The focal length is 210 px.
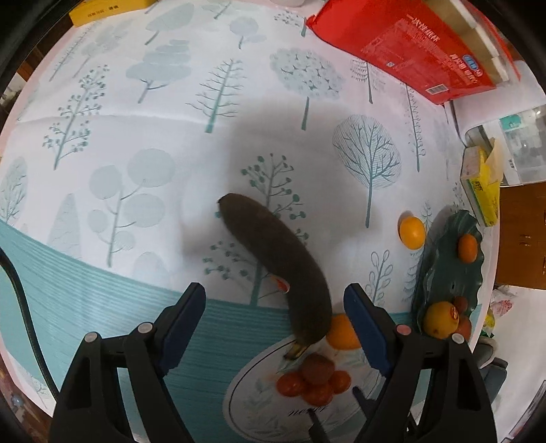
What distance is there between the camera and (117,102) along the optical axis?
13.1cm

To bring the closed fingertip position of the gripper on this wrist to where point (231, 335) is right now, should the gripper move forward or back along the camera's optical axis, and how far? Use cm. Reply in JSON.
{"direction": "forward", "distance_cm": 3.0}

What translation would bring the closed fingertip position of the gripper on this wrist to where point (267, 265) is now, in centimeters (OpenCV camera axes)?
(-0.3, -1.1, 1.5)

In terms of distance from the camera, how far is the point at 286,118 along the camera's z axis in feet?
0.566

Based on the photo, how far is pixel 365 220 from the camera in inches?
7.58

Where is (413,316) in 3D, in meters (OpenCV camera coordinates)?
(0.189, 0.114, 0.217)

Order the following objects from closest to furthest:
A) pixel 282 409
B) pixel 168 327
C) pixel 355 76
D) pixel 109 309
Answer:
pixel 168 327 < pixel 109 309 < pixel 282 409 < pixel 355 76

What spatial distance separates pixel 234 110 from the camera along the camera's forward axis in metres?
0.161

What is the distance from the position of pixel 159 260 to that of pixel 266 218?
0.090m

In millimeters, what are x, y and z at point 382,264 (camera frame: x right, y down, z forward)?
(117, 35, 198)

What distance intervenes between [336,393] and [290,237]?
0.569 feet

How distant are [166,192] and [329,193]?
139mm

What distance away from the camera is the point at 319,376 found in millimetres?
150

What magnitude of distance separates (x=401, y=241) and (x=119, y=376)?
33.9 cm

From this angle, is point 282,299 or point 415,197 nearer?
point 282,299

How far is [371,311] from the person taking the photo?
0.084 meters

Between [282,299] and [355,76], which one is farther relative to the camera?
[355,76]

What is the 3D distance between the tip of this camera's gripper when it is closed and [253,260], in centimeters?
3.9

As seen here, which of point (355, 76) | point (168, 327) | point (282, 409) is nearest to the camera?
point (168, 327)

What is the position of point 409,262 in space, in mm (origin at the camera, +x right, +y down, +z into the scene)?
(166, 38, 211)

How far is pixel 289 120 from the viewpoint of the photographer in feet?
0.568

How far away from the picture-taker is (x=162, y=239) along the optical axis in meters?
0.147

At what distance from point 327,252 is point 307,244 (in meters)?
0.021

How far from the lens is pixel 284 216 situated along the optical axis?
0.172 metres

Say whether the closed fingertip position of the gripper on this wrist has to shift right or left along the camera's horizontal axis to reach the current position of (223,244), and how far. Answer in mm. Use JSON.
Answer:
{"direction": "left", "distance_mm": 37}

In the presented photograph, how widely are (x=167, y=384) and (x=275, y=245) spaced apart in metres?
0.172

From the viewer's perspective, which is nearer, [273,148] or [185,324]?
[185,324]
